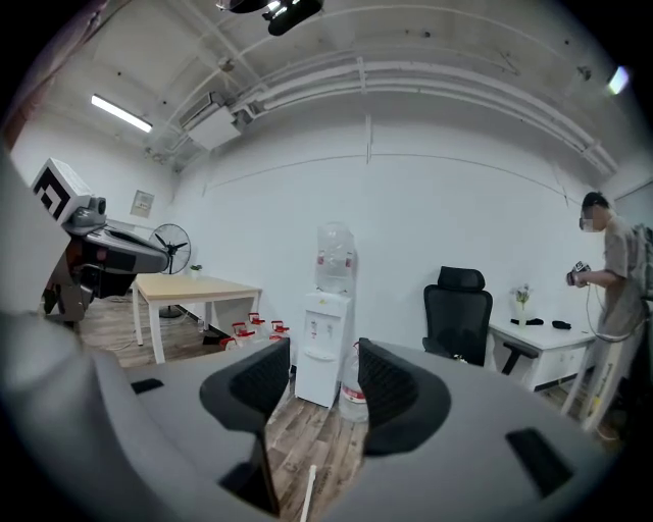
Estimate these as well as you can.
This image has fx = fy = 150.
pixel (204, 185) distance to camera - 207 cm
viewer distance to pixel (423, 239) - 104 cm
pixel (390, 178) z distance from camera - 116 cm
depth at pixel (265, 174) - 159 cm
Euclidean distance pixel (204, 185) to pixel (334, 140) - 229 cm
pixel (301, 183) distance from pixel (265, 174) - 55 cm
